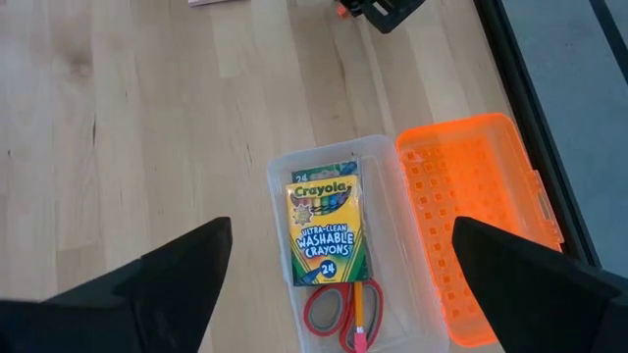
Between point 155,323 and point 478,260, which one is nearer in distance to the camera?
point 155,323

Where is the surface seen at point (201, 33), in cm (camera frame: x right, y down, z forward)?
(-13.2, -17.2, 38.2)

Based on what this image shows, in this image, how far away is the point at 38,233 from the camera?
1.064 ft

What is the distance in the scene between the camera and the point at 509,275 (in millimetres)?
80

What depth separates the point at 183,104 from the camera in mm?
362

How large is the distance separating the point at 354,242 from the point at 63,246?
0.968 ft

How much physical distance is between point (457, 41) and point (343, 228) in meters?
0.285

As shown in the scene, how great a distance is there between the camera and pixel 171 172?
1.130ft

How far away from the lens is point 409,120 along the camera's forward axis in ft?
1.216

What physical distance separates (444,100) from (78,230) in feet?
1.406

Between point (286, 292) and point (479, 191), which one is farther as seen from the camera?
point (479, 191)

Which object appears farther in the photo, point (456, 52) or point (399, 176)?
point (456, 52)

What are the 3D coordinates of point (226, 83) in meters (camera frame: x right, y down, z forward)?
(-0.099, -0.107, 0.370)

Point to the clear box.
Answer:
[329, 244]

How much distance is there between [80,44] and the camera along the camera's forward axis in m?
0.372

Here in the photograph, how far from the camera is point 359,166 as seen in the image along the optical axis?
330mm

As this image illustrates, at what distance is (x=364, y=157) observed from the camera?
349 millimetres

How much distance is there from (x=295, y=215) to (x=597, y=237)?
1.449m
